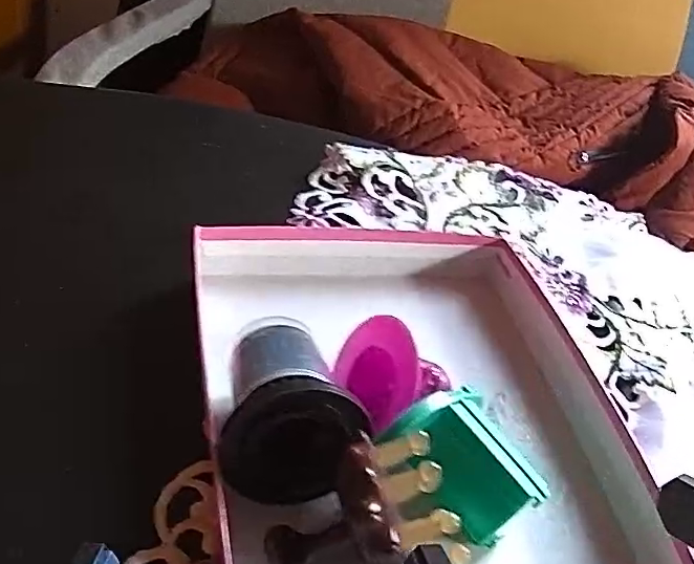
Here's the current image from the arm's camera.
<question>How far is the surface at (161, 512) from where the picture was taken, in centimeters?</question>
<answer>23.3</answer>
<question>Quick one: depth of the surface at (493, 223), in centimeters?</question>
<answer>46.6</answer>
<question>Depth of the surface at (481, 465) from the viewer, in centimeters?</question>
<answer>24.0</answer>
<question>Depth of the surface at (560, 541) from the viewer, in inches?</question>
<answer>10.1</answer>
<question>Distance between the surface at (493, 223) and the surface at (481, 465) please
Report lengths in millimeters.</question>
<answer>259</answer>
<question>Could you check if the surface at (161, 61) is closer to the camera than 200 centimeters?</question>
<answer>yes</answer>
